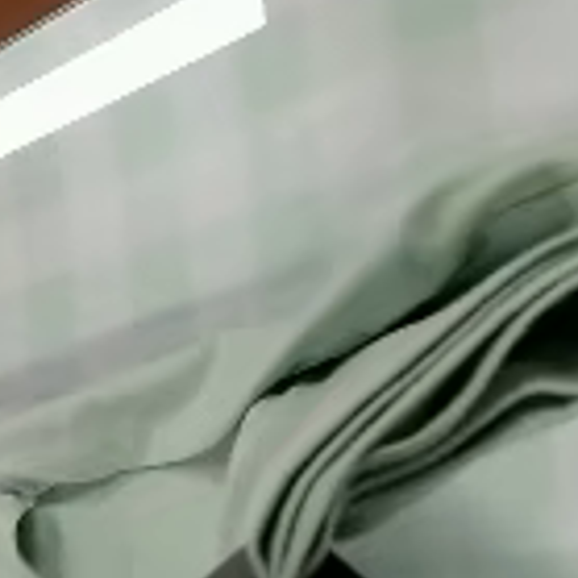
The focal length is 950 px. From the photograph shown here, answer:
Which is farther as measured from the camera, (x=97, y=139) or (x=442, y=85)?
(x=97, y=139)

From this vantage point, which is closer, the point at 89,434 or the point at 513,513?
the point at 513,513

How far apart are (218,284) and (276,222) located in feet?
0.130

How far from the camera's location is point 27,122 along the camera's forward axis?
0.505m

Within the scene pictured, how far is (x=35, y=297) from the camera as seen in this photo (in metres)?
0.489

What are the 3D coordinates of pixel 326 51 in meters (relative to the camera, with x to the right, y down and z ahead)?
(0.015, -0.094, 0.392)

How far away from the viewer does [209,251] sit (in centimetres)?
42.1

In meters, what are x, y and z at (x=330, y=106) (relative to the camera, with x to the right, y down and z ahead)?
(0.016, -0.072, 0.389)

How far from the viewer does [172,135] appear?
43.9 cm

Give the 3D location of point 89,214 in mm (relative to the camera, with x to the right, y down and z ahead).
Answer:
(-97, -36, 469)

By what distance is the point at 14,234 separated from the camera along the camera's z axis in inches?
19.79

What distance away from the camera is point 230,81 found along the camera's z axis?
1.381 feet

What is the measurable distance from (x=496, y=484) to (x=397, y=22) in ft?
0.578

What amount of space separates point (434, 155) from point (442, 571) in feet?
0.502

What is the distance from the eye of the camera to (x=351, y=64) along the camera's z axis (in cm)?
38.4

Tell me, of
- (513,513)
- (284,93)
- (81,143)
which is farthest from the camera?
(81,143)

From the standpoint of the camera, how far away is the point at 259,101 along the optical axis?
1.346 ft

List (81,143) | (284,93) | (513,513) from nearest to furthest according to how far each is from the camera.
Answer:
(513,513)
(284,93)
(81,143)

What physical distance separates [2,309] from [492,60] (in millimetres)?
287

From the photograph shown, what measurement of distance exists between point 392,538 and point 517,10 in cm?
19.4

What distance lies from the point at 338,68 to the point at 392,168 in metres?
0.049

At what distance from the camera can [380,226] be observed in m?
0.371

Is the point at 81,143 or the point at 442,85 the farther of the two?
the point at 81,143
